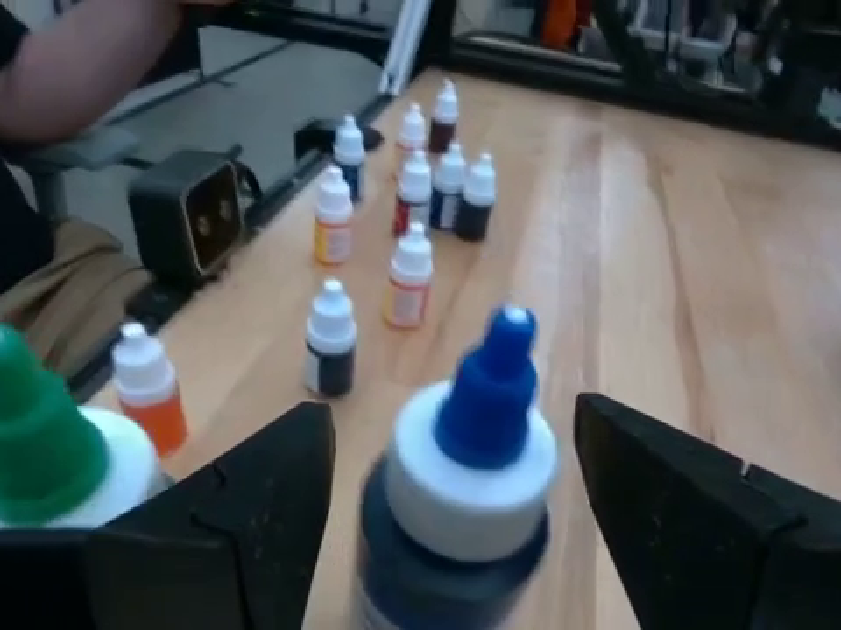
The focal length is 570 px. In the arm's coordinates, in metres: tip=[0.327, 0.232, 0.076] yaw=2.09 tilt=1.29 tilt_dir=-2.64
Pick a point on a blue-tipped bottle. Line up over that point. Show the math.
Blue-tipped bottle: pixel (459, 482)
Spot straight below the gripper: (418, 624)
Offset right in the picture ≈ -0.003 m
Offset up in the picture ≈ -0.023 m, ignoring height (the point only appears above the landing spot because of the viewpoint)
Picture right, in the arm's axes = (cos(yaw), sin(yaw)) = (cos(2.09), sin(2.09)) = (-0.496, 0.868)
Picture up, in the arm's axes = (-sin(yaw), cos(yaw)) = (-0.868, -0.496)
Move = offset right × picture right + offset up × picture up = -0.003 × (-0.496, 0.868) + (-0.023) × (-0.868, -0.496) = (0.021, 0.009) m
New position = tip + move = (0.327, 0.232) + (0.021, 0.009) = (0.348, 0.241) m
Distance to move = √(0.021² + 0.009²) = 0.023 m
Already lined up (within 0.02 m)? 0.023 ≥ 0.02, so no
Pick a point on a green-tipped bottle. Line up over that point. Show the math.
Green-tipped bottle: pixel (58, 469)
Spot straight below the gripper: (418, 624)
Offset right in the picture ≈ -0.054 m
Offset up in the picture ≈ -0.034 m, ignoring height (the point only appears above the landing spot because of the viewpoint)
Picture right, in the arm's axes = (cos(yaw), sin(yaw)) = (cos(2.09), sin(2.09)) = (-0.496, 0.868)
Picture up, in the arm's axes = (-sin(yaw), cos(yaw)) = (-0.868, -0.496)
Move = offset right × picture right + offset up × picture up = -0.054 × (-0.496, 0.868) + (-0.034) × (-0.868, -0.496) = (0.056, -0.030) m
New position = tip + move = (0.327, 0.232) + (0.056, -0.030) = (0.383, 0.202) m
Distance to move = √(0.056² + (-0.030)²) = 0.064 m
Already lined up (within 0.02 m)? 0.064 ≥ 0.02, so no
